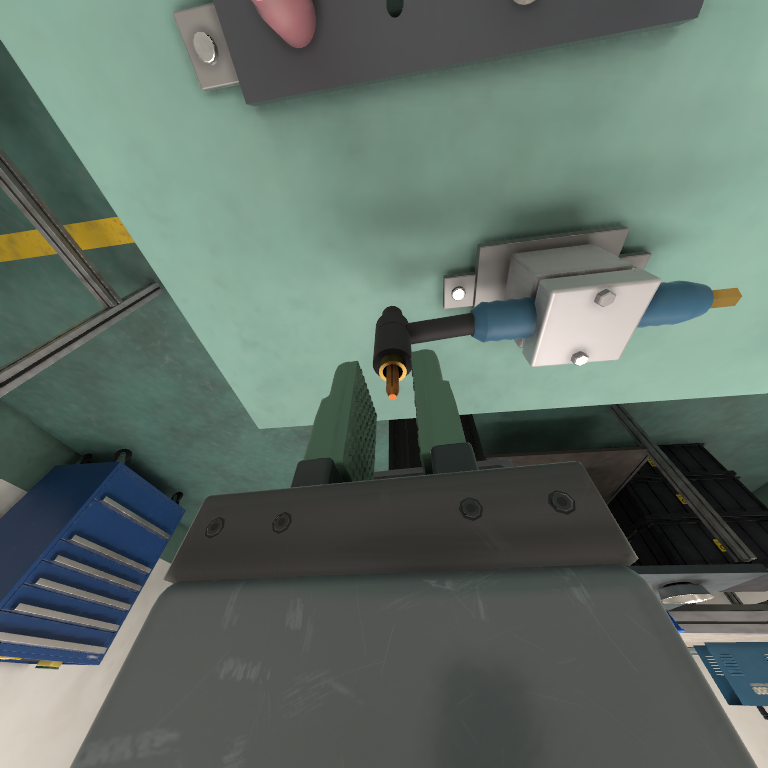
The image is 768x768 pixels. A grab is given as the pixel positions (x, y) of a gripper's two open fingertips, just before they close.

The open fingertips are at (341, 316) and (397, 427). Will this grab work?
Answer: No

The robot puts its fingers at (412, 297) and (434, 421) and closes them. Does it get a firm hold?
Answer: No

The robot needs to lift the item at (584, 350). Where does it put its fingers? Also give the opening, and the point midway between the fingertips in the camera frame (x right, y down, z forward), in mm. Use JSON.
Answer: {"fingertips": [[508, 360], [531, 235]], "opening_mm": 82, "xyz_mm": [83, -47, 169]}

